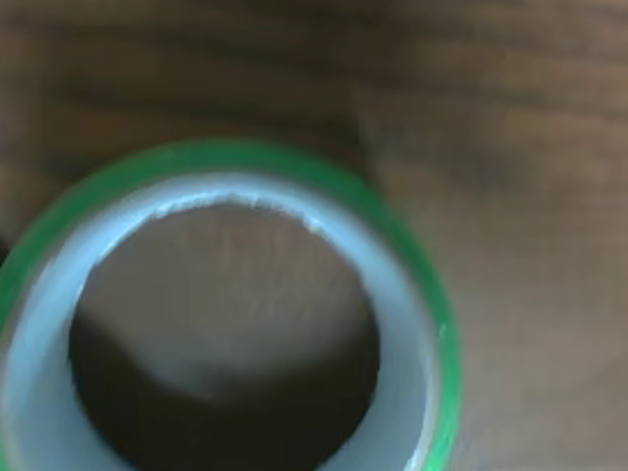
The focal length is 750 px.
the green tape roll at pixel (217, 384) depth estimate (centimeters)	18.5
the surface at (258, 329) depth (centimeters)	18.7
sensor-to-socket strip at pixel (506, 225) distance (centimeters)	not in the image
